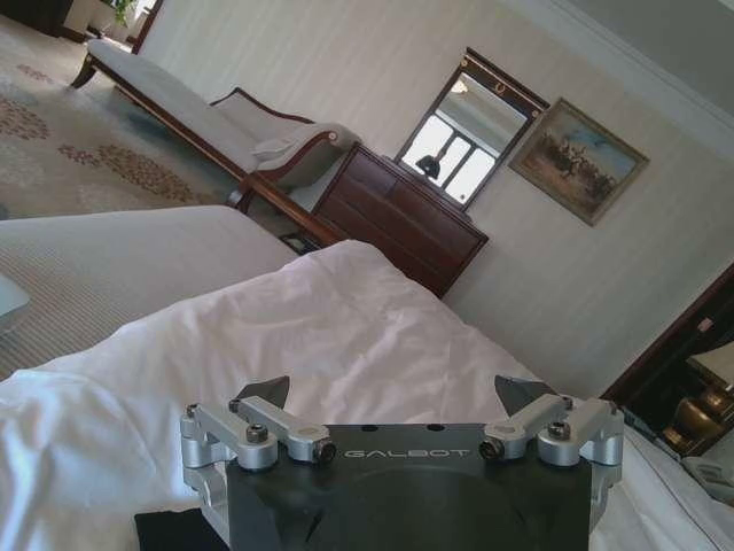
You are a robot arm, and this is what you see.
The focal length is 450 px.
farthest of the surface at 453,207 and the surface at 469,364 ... the surface at 453,207
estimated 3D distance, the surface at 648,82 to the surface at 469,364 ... 10.1 feet
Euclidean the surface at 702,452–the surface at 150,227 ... 9.3 feet
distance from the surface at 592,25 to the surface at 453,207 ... 5.3 feet
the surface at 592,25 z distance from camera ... 10.5 feet
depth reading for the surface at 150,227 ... 4.0 feet
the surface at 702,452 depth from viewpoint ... 7.9 feet
